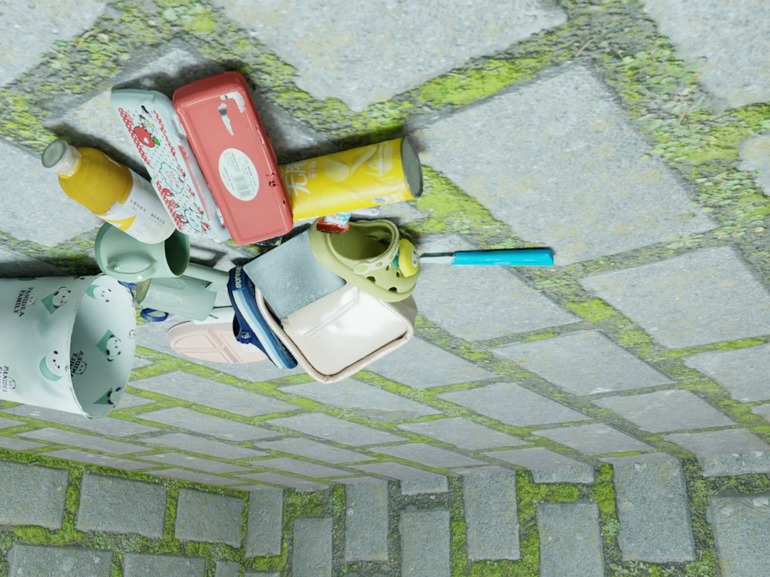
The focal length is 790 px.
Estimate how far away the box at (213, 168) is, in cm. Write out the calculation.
Opposite edges: (181, 87), (246, 245)
Actual span across the line of sight: about 18.0 cm
Span in pixels = sqrt((246 - 181)^2 + (245 - 87)^2) = 171 px
Distance = focal length * actual span / span in pixels = 790 * 18.0 / 171 = 83.2 cm
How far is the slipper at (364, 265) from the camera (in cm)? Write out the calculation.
Opposite edges: (311, 226), (414, 287)
Actual span across the line of sight: about 15.9 cm
Span in pixels = sqrt((414 - 311)^2 + (287 - 226)^2) = 120 px
Distance = focal length * actual span / span in pixels = 790 * 15.9 / 120 = 104.7 cm
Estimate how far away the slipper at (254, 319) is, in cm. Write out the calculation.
Opposite edges: (231, 268), (286, 368)
Actual span across the line of sight: about 18.2 cm
Span in pixels = sqrt((286 - 231)^2 + (368 - 268)^2) = 114 px
Distance = focal length * actual span / span in pixels = 790 * 18.2 / 114 = 126.1 cm
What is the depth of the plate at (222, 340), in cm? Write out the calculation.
Opposite edges: (171, 346), (257, 348)
Actual span across the line of sight: about 16.8 cm
Span in pixels = sqrt((257 - 171)^2 + (348 - 346)^2) = 86 px
Distance = focal length * actual span / span in pixels = 790 * 16.8 / 86 = 154.3 cm
